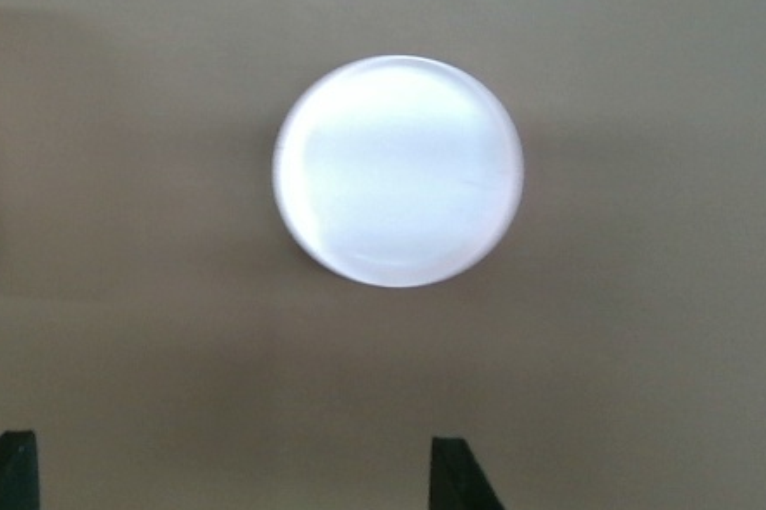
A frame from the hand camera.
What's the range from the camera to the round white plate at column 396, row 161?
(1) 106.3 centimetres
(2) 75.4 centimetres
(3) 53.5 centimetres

(3)

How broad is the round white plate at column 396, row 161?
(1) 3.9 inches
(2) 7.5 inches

(2)

